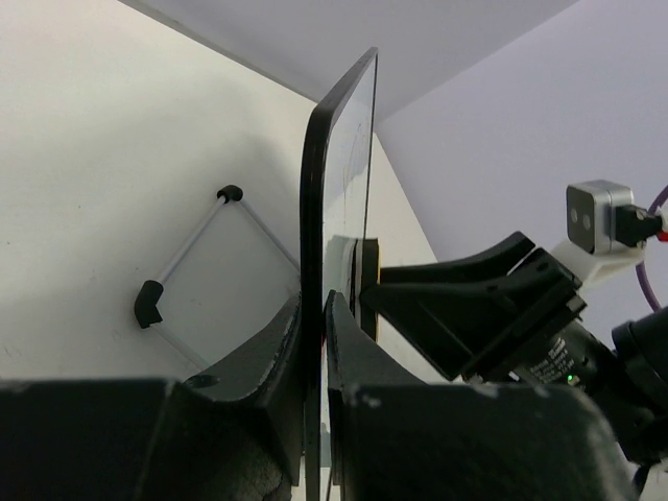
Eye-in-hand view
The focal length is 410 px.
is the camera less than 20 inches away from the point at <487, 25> No
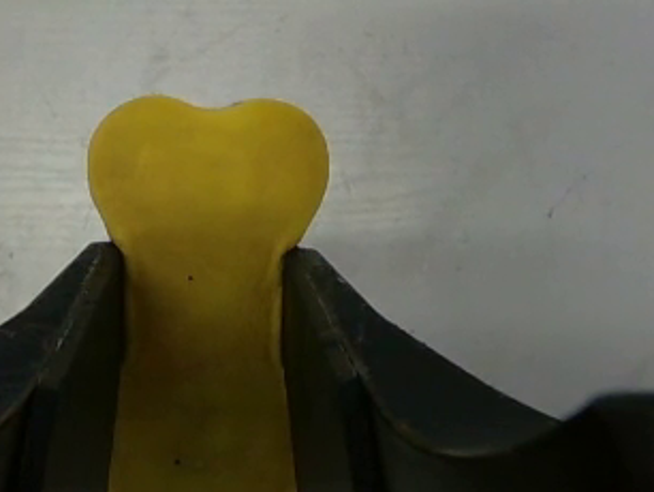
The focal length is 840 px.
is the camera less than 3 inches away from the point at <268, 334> No
